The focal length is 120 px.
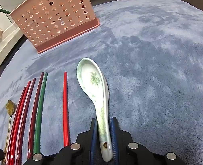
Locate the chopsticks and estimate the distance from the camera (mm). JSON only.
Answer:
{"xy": [40, 109], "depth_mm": 161}

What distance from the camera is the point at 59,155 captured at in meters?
0.06

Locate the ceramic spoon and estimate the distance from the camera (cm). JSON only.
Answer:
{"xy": [96, 85], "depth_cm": 14.8}

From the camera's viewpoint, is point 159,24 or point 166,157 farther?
point 159,24

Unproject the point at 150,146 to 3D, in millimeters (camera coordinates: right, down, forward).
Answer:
(43, 55, 91)

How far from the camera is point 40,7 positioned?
0.21 metres

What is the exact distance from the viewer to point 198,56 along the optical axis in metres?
0.13

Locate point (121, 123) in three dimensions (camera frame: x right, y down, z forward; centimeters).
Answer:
(2.0, 3.9, 11.5)

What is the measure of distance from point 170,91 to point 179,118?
0.03 m

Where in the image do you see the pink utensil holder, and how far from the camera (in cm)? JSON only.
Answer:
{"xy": [55, 17], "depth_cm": 24.1}

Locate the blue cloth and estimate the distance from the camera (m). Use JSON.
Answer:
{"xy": [174, 69], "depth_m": 0.130}

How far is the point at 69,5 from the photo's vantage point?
22.7 cm

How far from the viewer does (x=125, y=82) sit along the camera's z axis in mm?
143

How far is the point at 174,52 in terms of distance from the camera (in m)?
0.14

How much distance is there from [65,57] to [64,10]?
0.11 m

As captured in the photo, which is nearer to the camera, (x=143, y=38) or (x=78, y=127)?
(x=78, y=127)

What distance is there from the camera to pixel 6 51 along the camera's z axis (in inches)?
18.03

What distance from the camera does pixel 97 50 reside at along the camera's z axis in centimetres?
20.1

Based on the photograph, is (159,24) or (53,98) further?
(159,24)

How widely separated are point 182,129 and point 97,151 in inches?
3.21

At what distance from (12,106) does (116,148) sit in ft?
0.69
